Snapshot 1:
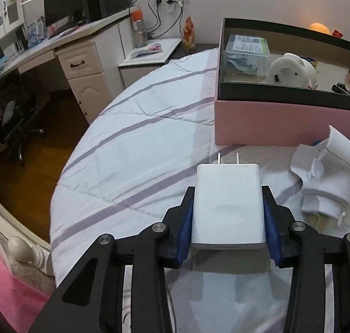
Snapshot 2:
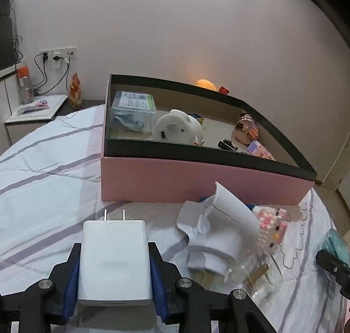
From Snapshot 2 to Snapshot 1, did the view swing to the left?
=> yes
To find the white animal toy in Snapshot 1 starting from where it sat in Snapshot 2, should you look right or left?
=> right
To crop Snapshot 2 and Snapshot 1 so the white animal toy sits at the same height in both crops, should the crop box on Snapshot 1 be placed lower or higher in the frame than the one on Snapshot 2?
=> higher
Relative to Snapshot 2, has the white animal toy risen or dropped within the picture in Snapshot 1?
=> risen
